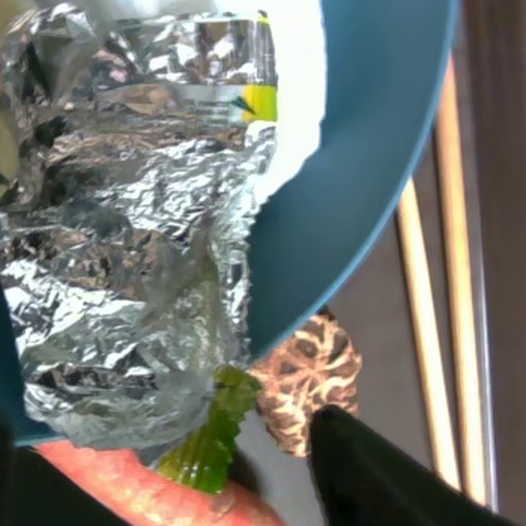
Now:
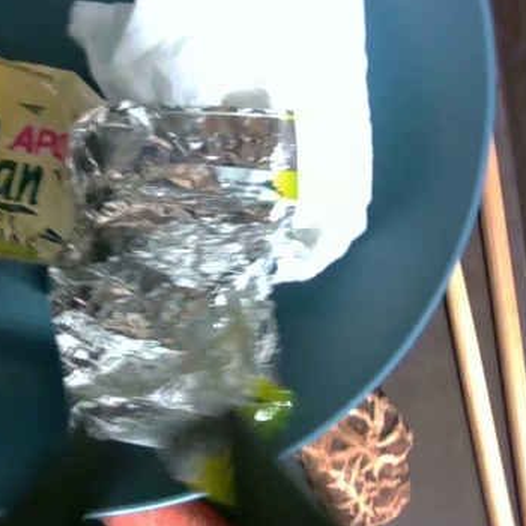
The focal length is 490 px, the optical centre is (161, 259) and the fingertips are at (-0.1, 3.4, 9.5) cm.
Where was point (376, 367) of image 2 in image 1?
[323, 286]
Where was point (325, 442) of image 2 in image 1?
[273, 366]
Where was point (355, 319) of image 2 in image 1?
[304, 237]
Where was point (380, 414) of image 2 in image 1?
[330, 336]
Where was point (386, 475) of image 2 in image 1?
[334, 398]
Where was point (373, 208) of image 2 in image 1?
[327, 121]
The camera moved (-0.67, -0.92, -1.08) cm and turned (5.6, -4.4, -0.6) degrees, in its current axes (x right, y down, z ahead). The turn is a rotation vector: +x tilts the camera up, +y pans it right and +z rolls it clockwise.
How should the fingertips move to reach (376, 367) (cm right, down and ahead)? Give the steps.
Same point in image 1: (323, 286)
Lens distortion: small
With the camera's turn undone = (323, 286) rotated by (-5.6, 4.4, 0.6) degrees = (367, 338)
Shift in y = 338 - 367 = -29 px
Pixels from centre = 338 - 259 = 79 px
Depth = (focal length · move down - pixels from centre · move ahead) / shift = (490 · (-0.92) - 79 · (-1.08)) / (-29) = (-450.8 - (-85.32)) / (-29) = -365.48 / (-29) = 12.6 cm
Right of the camera = (x - centre x) · depth / focal length = (376 - 161) · 12.6 / 490 = 5.5 cm
Down from the camera = (y - centre y) · depth / focal length = (367 - 259) · 12.6 / 490 = 2.8 cm
Offset = (right, down, depth) - fingertips = (5.5, 2.8, 12.6) - (-0.1, 3.4, 9.5) = (5.6, -0.6, 3.1) cm
Between the fingers? no
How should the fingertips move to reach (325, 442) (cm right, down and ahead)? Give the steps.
Same point in image 1: (273, 366)
Lens distortion: small
With the camera's turn undone = (273, 366) rotated by (-5.6, 4.4, 0.6) degrees = (316, 422)
Shift in y = 422 - 442 = -20 px
Pixels from centre = 422 - 259 = 163 px
Depth = (focal length · move down - pixels from centre · move ahead) / shift = (490 · (-0.92) - 163 · (-1.08)) / (-20) = (-450.8 - (-176.04)) / (-20) = -274.76 / (-20) = 13.7 cm
Right of the camera = (x - centre x) · depth / focal length = (325 - 161) · 13.7 / 490 = 4.6 cm
Down from the camera = (y - centre y) · depth / focal length = (442 - 259) · 13.7 / 490 = 5.1 cm
Offset = (right, down, depth) - fingertips = (4.6, 5.1, 13.7) - (-0.1, 3.4, 9.5) = (4.7, 1.7, 4.2) cm
Between the fingers? no
